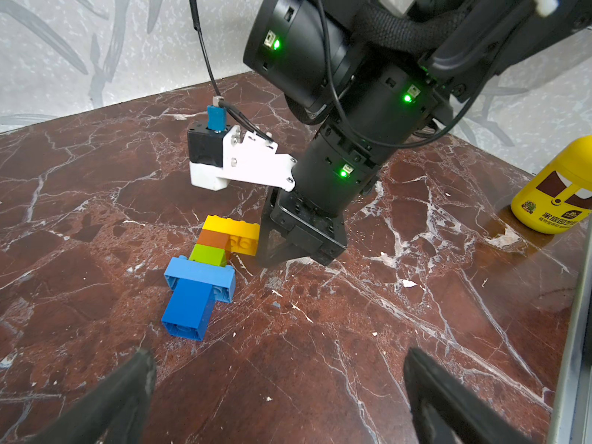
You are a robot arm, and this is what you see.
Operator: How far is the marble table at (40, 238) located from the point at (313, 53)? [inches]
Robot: The distance is about 13.2 in.
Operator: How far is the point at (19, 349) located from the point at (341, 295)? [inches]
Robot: The distance is about 11.7 in.
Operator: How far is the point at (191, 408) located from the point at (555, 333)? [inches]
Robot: The distance is about 15.0 in.
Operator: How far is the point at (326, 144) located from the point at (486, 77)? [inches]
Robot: The distance is about 3.7 in.
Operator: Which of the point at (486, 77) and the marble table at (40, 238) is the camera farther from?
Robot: The marble table at (40, 238), I'd say.
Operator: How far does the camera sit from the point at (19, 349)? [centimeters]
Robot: The depth is 19.5 cm.
